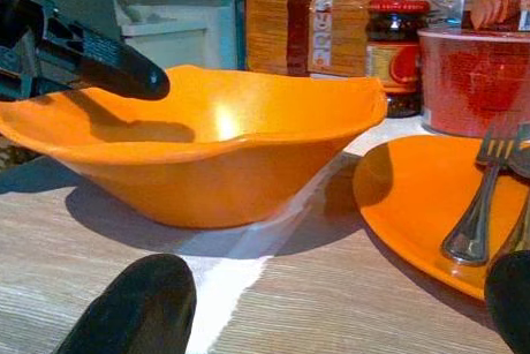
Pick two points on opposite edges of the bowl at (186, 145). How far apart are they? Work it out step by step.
Real size ≈ 13.2 cm
Endpoints: (2, 133), (333, 156)
Size in pixels = √((333 − 2)² + (156 − 133)²) = 332 px
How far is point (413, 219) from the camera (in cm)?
22.6
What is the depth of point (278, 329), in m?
0.159
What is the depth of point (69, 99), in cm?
25.5
